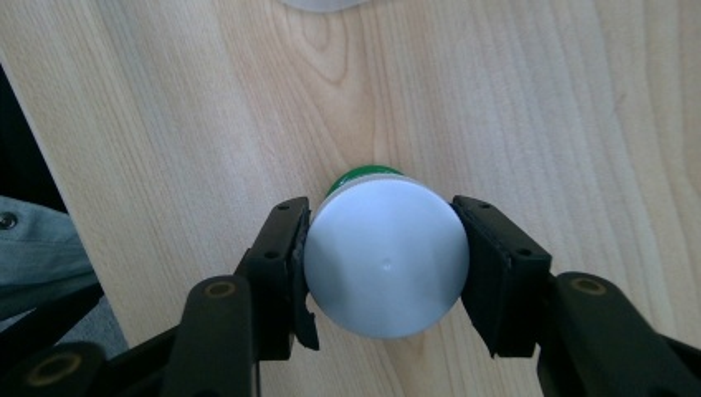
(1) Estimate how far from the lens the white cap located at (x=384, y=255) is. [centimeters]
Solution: 8.5
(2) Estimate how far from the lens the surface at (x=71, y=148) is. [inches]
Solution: 5.4
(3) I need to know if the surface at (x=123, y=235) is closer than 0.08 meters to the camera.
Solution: nope
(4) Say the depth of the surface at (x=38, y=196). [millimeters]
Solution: 209
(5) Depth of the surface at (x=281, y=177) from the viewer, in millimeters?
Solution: 141
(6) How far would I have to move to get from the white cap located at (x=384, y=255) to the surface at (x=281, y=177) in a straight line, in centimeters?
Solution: 6.9
